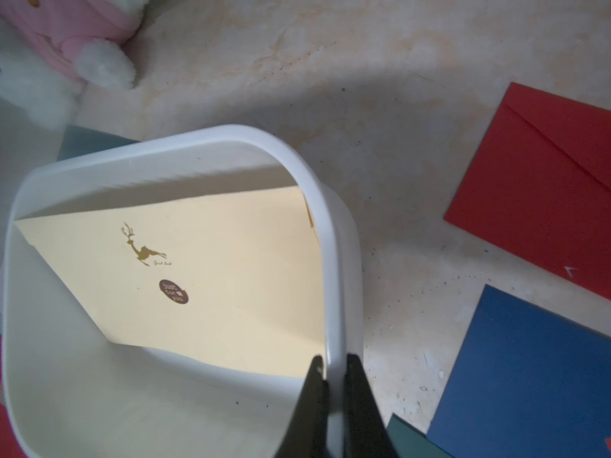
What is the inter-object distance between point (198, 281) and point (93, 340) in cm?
12.0

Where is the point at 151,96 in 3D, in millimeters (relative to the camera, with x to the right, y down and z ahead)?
(-185, -151, 326)

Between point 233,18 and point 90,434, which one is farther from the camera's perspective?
point 233,18

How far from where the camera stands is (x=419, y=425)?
0.593 feet

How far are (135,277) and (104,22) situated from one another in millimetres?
303

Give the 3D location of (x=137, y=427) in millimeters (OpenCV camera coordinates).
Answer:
(-102, 114, 170)

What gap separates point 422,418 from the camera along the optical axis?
181mm

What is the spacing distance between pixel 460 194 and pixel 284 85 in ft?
0.622

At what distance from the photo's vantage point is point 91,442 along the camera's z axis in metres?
0.163

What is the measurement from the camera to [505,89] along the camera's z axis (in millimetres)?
182

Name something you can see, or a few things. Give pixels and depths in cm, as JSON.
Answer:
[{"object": "yellow envelope", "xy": [208, 277], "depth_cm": 14.5}]

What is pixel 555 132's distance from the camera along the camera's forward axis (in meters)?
0.167

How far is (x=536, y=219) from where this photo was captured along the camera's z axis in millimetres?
166

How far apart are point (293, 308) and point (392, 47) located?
22.4cm

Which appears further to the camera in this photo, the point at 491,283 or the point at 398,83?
the point at 398,83

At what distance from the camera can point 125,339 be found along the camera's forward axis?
0.202 m

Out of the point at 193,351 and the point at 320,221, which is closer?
the point at 320,221

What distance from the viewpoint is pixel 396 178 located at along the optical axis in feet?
0.674
